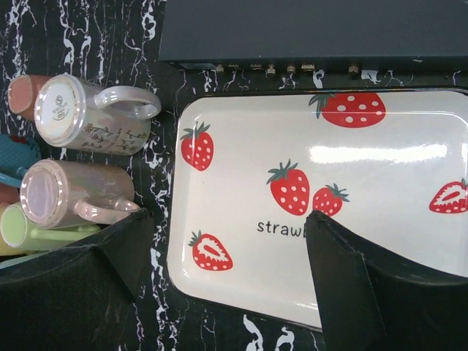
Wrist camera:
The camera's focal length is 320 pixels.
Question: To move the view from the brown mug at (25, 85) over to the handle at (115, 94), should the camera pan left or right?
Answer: Right

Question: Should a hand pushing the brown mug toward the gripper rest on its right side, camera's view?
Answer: No

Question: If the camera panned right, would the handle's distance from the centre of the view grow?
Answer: Yes

